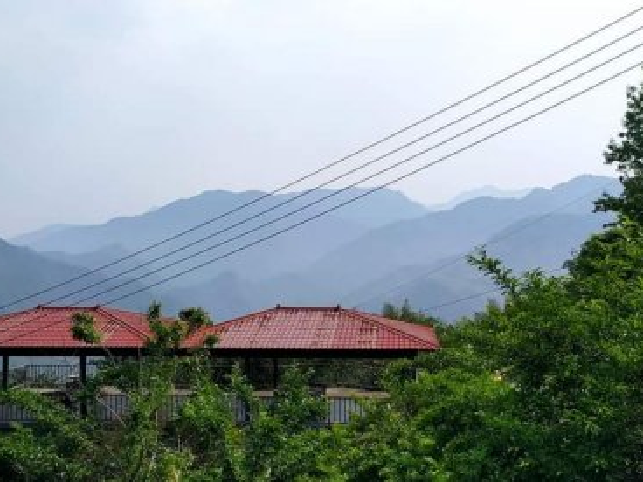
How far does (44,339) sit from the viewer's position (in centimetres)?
2084

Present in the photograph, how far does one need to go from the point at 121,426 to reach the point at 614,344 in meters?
6.18

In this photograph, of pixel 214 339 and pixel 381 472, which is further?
pixel 214 339

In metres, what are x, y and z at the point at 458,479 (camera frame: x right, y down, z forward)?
(1.14, 1.98, 6.84)

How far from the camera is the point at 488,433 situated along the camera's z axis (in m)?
7.17

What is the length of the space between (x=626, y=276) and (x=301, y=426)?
426 cm

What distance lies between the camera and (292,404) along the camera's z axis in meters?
10.2

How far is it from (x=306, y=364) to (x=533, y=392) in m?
22.4

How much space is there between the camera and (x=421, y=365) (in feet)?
44.2

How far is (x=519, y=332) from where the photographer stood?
24.5 ft

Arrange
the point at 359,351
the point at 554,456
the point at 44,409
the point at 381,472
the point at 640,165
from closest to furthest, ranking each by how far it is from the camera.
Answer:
the point at 554,456
the point at 381,472
the point at 44,409
the point at 359,351
the point at 640,165

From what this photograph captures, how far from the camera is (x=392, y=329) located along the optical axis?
20860 mm

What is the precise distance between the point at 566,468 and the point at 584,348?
114 centimetres

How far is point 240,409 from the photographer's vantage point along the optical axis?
18.6 m

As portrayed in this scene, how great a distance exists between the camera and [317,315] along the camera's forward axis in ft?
73.6

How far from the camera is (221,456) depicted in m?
9.51

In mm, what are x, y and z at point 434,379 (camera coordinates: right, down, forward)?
(1237, 1524, 9033)

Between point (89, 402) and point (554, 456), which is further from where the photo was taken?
point (89, 402)

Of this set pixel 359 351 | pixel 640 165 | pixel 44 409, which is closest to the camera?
pixel 44 409

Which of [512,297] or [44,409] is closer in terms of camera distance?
[512,297]

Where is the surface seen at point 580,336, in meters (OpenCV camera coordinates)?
(2.23, 0.82, 7.04)

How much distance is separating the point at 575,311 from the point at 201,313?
5712 mm

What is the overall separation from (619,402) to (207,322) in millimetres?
6375
